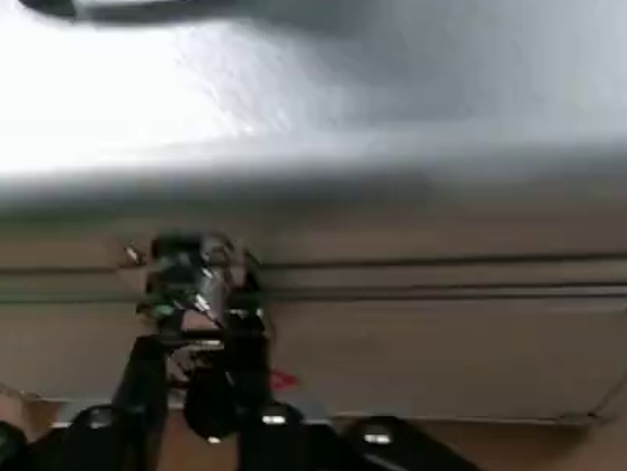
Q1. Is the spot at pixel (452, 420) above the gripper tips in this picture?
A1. No.

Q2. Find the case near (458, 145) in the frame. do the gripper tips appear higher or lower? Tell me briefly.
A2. In the frame, the gripper tips appear lower than the case near (458, 145).

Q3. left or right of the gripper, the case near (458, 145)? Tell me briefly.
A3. The case near (458, 145) is positioned to the gripper's right.

